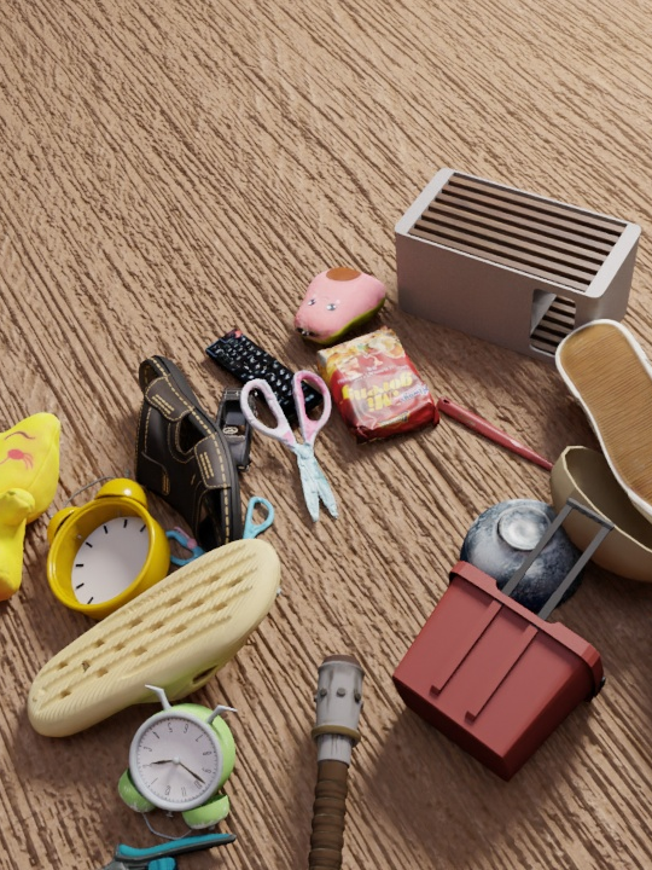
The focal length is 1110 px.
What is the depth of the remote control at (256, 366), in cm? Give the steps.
Opposite edges: (218, 337), (316, 418)
Real size parallel to the image plane ≈ 13.6 cm
Apparent size = √((316 - 218)² + (418 - 337)²) = 127 px
Distance from the camera = focal length · real size / apparent size = 1110 · 13.6 / 127 = 118.9 cm
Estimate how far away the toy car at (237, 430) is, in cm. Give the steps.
Opposite edges: (223, 390), (248, 467)
Real size parallel to the image plane ≈ 8.2 cm
Apparent size = √((248 - 223)² + (467 - 390)²) = 81 px
Distance from the camera = focal length · real size / apparent size = 1110 · 8.2 / 81 = 112.4 cm
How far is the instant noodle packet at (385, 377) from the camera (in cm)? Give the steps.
Opposite edges: (355, 337), (399, 434)
Real size parallel to the image plane ≈ 11.0 cm
Apparent size = √((399 - 355)² + (434 - 337)²) = 107 px
Distance from the camera = focal length · real size / apparent size = 1110 · 11.0 / 107 = 114.1 cm
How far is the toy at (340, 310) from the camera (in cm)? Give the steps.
Opposite edges: (297, 331), (377, 278)
Real size parallel to the image plane ≈ 10.5 cm
Apparent size = √((377 - 297)² + (331 - 278)²) = 96 px
Distance from the camera = focal length · real size / apparent size = 1110 · 10.5 / 96 = 121.4 cm
